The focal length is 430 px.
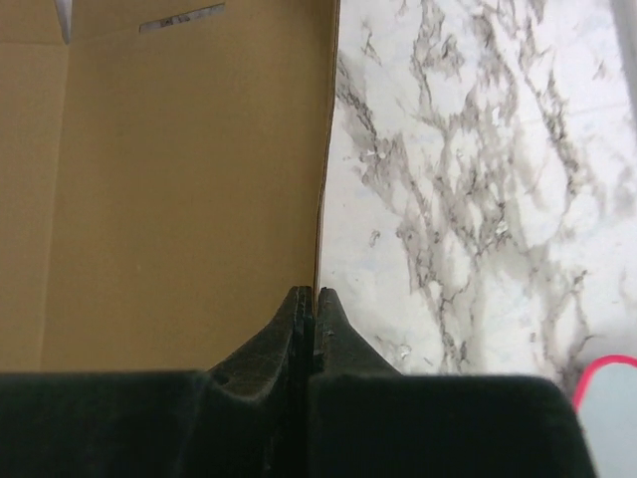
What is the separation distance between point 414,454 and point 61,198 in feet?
0.96

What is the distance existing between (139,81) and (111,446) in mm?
289

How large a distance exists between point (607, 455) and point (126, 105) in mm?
400

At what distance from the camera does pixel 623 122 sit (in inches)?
13.93

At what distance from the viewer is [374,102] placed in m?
0.31

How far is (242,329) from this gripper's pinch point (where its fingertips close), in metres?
0.13

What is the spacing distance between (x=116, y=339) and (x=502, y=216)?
0.933 ft

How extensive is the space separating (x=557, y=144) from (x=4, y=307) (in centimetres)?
40.7

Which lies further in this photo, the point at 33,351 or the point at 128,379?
the point at 33,351

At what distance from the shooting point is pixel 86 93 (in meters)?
0.27

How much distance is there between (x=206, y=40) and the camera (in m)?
0.28

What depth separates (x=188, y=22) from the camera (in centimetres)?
28.2

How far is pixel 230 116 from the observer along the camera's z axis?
27.8 centimetres

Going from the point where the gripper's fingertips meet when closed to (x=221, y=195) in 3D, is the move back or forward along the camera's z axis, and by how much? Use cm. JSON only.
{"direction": "forward", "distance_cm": 12.5}

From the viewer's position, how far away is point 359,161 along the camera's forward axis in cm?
31.1

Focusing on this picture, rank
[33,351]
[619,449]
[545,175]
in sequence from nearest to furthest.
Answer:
[33,351], [619,449], [545,175]

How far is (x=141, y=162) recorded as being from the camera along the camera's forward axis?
0.895 ft

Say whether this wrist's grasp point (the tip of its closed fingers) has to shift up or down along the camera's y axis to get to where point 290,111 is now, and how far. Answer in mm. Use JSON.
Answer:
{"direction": "up", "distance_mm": 102}

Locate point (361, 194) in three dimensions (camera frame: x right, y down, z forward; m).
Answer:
(0.031, -0.032, 0.311)

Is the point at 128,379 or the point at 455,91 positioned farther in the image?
the point at 455,91

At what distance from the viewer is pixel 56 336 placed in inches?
10.37

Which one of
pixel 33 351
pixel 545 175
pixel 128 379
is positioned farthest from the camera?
pixel 545 175

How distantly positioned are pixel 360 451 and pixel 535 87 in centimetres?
37.9

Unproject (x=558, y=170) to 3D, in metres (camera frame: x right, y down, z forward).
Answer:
(0.194, -0.055, 0.341)

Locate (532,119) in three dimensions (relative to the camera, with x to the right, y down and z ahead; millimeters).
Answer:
(171, -95, 337)

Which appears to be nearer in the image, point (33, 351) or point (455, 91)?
point (33, 351)

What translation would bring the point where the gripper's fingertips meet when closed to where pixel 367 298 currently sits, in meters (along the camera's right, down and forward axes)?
(0.036, 0.023, 0.161)
